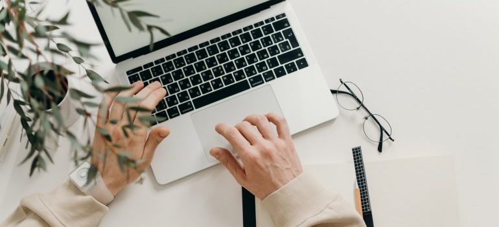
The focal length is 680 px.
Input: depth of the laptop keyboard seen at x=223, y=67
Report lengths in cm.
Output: In this image, the depth of the laptop keyboard seen at x=223, y=67 is roughly 108.7 centimetres.
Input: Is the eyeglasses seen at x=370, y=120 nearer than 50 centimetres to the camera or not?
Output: No
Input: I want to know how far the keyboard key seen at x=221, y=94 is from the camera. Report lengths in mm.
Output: The keyboard key seen at x=221, y=94 appears at a camera distance of 1082 millimetres.
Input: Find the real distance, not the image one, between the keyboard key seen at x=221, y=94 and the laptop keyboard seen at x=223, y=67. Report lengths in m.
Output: distance from the keyboard key seen at x=221, y=94 to the laptop keyboard seen at x=223, y=67 is roughly 0.044 metres
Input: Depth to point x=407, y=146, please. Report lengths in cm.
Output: Relative to the camera, point x=407, y=146 sits at a depth of 110.3 centimetres.
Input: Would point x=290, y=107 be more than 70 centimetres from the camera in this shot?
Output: Yes
